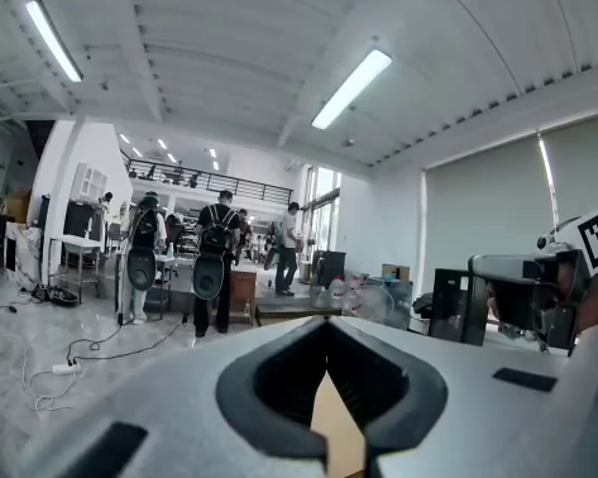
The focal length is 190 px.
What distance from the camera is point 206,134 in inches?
101.37

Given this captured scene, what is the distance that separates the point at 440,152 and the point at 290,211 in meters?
2.603

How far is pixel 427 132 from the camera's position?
2112mm

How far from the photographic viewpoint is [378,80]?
149.2 centimetres

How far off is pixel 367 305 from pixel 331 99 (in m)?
2.676

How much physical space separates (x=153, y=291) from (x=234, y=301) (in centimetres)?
115.8

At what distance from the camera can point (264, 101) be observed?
211.6 centimetres

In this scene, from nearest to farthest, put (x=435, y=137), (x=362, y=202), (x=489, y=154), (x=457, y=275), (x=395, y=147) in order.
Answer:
1. (x=457, y=275)
2. (x=489, y=154)
3. (x=435, y=137)
4. (x=395, y=147)
5. (x=362, y=202)

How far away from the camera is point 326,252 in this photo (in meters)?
3.679

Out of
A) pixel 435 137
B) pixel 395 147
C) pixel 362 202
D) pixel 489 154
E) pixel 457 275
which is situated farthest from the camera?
pixel 362 202

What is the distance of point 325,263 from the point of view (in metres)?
3.638

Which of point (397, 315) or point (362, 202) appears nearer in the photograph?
point (397, 315)

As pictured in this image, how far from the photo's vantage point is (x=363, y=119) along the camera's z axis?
2.199 meters

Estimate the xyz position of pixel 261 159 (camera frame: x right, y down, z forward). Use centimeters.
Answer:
(-112.5, -225.4, 519.3)

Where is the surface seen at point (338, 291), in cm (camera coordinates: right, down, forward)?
(65.4, 90.4, 316.4)

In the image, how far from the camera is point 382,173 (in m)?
3.305

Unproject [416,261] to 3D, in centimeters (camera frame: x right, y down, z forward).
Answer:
(172.5, 35.6, 250.4)

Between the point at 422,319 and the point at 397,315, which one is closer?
the point at 422,319

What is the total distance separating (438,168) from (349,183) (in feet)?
7.371

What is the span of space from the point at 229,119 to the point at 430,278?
389.2cm

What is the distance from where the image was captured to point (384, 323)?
228.9 centimetres

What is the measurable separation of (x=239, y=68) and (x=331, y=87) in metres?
1.046
